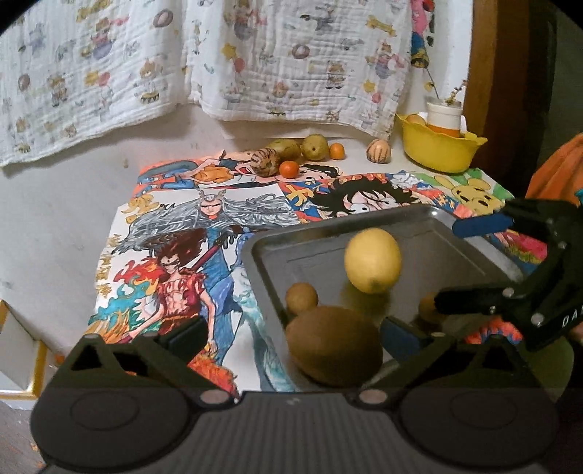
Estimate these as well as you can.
If I drew a straight line from the large brown kiwi at [333, 346] to the yellow bowl at [441, 151], how long would it be? Reply in plain English. Roughly 505 millimeters.
If I drew a straight line from the cartoon-printed cloth at [204, 233] to the metal tray at [430, 233], how long would it be? Reply in plain English. Roughly 291 millimeters.
If I drew a straight line from the yellow lemon at [372, 264] to the small brown fruit at [301, 297], how long would it be? Reply in plain English. Roughly 65 millimeters.
If I drew a straight line from point [485, 106] to point [360, 398], how long would it be? Reply in plain English. Roughly 735 millimeters.
